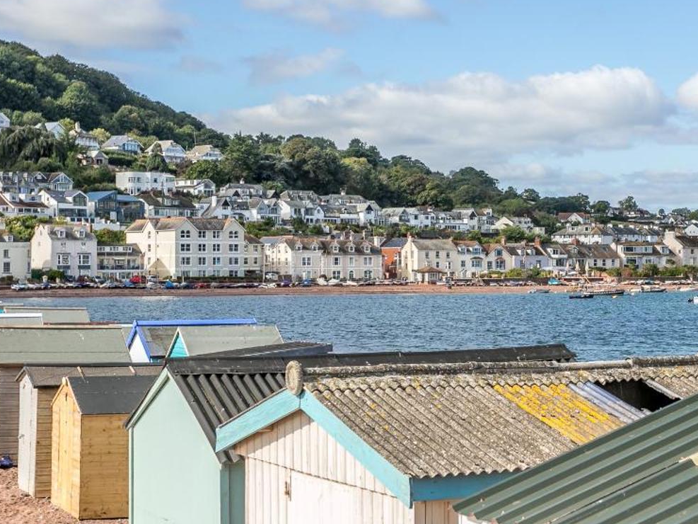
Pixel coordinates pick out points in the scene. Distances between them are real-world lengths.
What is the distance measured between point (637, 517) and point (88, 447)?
12.3 metres

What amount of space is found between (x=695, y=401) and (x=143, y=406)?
218 inches

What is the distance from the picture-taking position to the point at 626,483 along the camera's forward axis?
5546mm

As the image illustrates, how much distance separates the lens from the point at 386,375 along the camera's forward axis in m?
8.10

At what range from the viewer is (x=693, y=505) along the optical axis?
5046mm

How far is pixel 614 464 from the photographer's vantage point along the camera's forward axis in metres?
5.88

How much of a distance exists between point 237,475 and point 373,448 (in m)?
2.22

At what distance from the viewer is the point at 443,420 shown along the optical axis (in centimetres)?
753

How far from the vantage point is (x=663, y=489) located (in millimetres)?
5315

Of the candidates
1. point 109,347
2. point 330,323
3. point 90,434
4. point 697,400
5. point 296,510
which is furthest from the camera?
point 330,323

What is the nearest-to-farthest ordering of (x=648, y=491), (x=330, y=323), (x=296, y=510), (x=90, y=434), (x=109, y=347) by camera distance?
(x=648, y=491)
(x=296, y=510)
(x=90, y=434)
(x=109, y=347)
(x=330, y=323)

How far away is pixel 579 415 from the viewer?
26.4ft

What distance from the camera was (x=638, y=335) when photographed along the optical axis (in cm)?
6911

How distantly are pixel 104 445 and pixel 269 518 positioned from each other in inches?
333

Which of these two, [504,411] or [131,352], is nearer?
[504,411]

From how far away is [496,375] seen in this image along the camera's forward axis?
28.0 feet

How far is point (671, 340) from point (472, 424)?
5985 centimetres

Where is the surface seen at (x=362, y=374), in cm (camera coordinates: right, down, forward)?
(10, 81, 801)

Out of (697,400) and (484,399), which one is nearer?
(697,400)

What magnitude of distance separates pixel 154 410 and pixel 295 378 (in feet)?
10.0

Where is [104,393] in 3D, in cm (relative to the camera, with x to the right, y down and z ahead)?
(-357, 192, 1648)

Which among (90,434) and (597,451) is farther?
(90,434)

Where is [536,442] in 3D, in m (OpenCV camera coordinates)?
(1.26, 1.21, 7.41)
